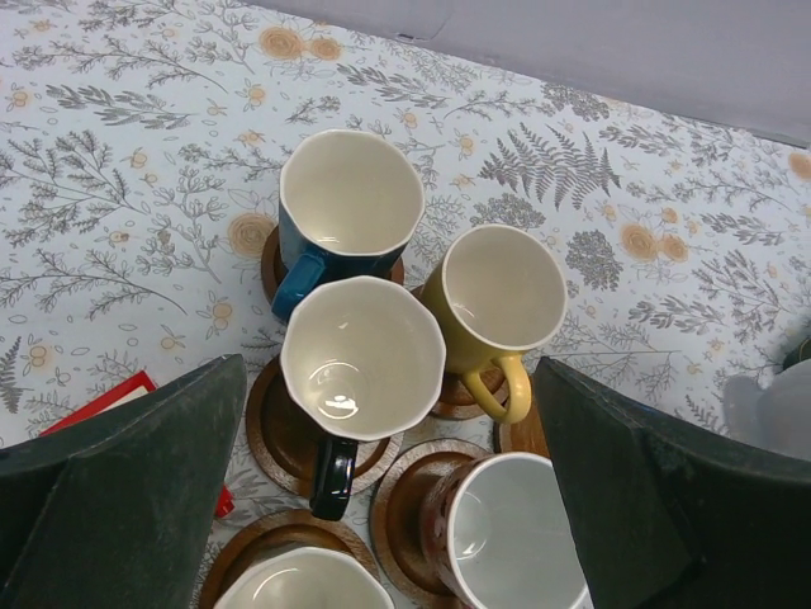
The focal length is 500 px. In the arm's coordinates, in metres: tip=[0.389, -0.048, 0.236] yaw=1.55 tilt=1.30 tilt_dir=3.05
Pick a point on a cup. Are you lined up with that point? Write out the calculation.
Cup: pixel (350, 190)
Spot straight below the gripper: (340, 426)
Offset right in the picture ~ 0.002 m
Offset up in the picture ~ 0.149 m
Picture right, in the arm's axes = (cos(yaw), sin(yaw)) = (cos(1.55), sin(1.55)) = (0.021, 1.000)
Picture up, in the arm's axes = (-sin(yaw), cos(yaw)) = (-1.000, 0.021)
Move = offset right * picture right + offset up * picture up = 0.002 * (0.021, 1.000) + 0.149 * (-1.000, 0.021) = (-0.149, 0.005) m
Target = tip + move = (0.389, -0.048) + (-0.149, 0.005) = (0.240, -0.043) m
Distance to move = sqrt((-0.149)**2 + 0.005**2) = 0.149 m
Lined up (within 0.02 m)? 0.149 >= 0.02, so no
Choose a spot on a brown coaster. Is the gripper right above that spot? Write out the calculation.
Brown coaster: pixel (421, 466)
Spot straight below the gripper: (340, 426)
Offset right in the picture ~ 0.075 m
Offset up in the picture ~ -0.003 m
Picture right, in the arm's axes = (cos(yaw), sin(yaw)) = (cos(1.55), sin(1.55)) = (0.021, 1.000)
Picture up, in the arm's axes = (-sin(yaw), cos(yaw)) = (-1.000, 0.021)
Move = offset right * picture right + offset up * picture up = 0.075 * (0.021, 1.000) + (-0.003) * (-1.000, 0.021) = (0.005, 0.075) m
Target = tip + move = (0.389, -0.048) + (0.005, 0.075) = (0.394, 0.027) m
Distance to move = sqrt(0.005**2 + 0.075**2) = 0.075 m
Lined up (within 0.02 m)? 0.075 >= 0.02, so no
